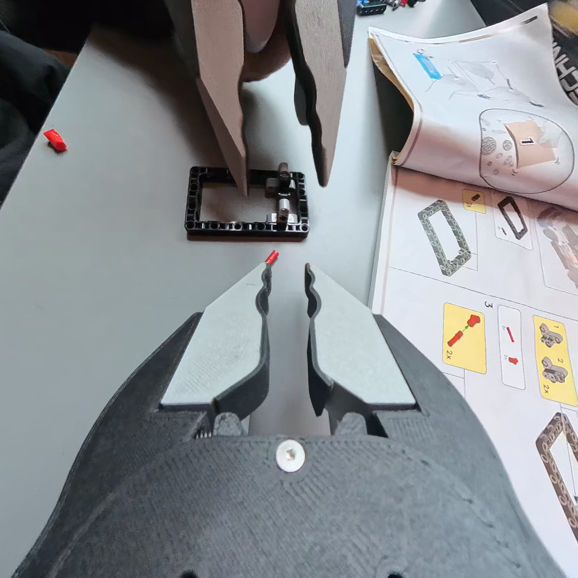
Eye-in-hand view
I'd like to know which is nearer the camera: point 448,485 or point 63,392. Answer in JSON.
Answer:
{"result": "point 448,485"}
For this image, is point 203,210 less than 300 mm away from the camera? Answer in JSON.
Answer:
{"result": true}
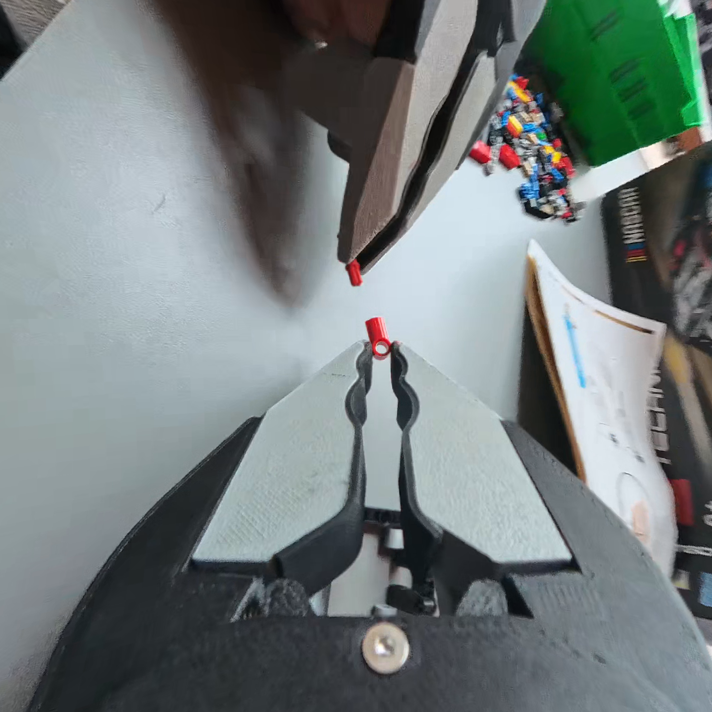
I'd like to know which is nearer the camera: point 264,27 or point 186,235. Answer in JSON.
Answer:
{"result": "point 186,235"}
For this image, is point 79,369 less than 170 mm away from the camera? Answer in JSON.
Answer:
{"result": true}
